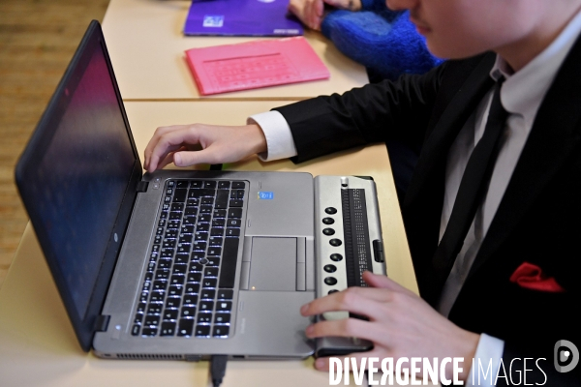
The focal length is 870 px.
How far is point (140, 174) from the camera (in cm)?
137.1
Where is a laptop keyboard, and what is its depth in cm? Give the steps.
Position in the image: (192, 261)
Opposite edges: (174, 335), (211, 180)
Apparent size = √((211 − 174)² + (335 − 180)²) = 159 px
Actual size ≈ 22.4 cm
Distance from the camera = focal length × actual size / apparent size = 870 × 22.4 / 159 = 122.6 cm
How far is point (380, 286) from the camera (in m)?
1.181
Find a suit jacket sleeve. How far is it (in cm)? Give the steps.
Position in the image: (363, 116)
Opposite edges: (293, 133), (435, 97)
Apparent size = √((435 − 293)² + (133 − 97)²) = 146 px
Actual size ≈ 25.0 cm
Distance from the camera = focal length × actual size / apparent size = 870 × 25.0 / 146 = 149.0 cm
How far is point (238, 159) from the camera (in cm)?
141.2
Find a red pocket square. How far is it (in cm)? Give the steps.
Position in the image: (535, 279)
Opposite edges: (514, 271), (564, 290)
Apparent size = √((564 − 514)² + (290 − 271)²) = 53 px
Actual size ≈ 7.3 cm
Distance from the camera = focal length × actual size / apparent size = 870 × 7.3 / 53 = 119.8 cm
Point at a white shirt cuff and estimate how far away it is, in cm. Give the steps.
Position in the image: (275, 135)
Opposite edges: (263, 113), (286, 158)
Apparent size = √((286 − 263)² + (158 − 113)²) = 51 px
Actual size ≈ 8.2 cm
Distance from the camera = focal length × actual size / apparent size = 870 × 8.2 / 51 = 139.9 cm
